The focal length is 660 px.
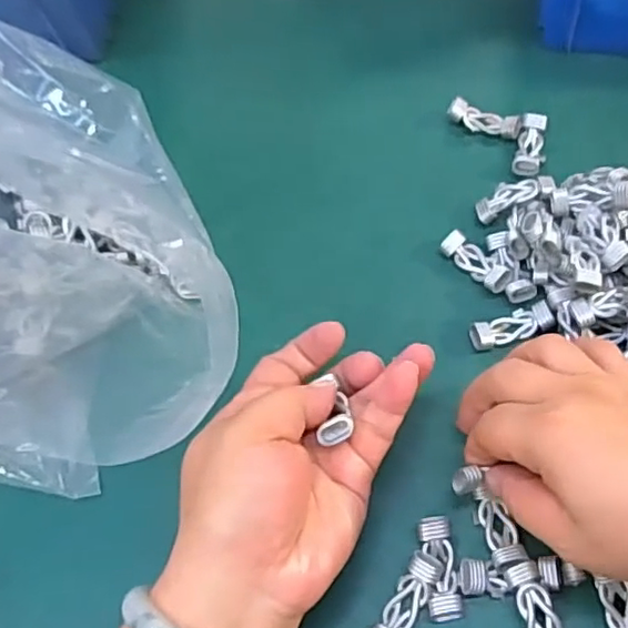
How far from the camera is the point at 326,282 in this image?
37.2 centimetres

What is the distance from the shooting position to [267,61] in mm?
467

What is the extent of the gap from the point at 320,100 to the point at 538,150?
0.142 meters

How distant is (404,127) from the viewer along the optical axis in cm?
42.2

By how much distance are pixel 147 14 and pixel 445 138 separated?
8.67 inches

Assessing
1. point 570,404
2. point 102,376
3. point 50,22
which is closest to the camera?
point 570,404

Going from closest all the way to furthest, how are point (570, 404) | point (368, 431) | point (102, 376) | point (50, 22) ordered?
point (570, 404)
point (368, 431)
point (102, 376)
point (50, 22)

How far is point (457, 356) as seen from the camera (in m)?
0.337

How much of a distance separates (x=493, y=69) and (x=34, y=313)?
0.308 m

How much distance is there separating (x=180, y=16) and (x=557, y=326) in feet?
1.102

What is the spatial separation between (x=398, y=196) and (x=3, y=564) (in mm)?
270

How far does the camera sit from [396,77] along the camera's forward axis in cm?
44.7

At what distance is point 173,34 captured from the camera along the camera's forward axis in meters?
0.482

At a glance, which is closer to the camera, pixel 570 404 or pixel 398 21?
pixel 570 404

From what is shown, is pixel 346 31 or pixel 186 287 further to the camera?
pixel 346 31

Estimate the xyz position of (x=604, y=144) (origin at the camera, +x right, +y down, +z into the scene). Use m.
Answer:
(0.179, -0.105, 0.393)

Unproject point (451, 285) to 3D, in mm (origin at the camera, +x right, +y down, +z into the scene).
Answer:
(76, -15, 359)

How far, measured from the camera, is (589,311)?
310 millimetres

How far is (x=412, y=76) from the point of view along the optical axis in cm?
44.5

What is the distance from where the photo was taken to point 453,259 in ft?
1.197

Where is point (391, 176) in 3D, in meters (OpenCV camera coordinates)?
(0.049, -0.081, 0.403)

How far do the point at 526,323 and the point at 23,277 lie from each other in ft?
0.823

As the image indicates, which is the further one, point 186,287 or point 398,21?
point 398,21
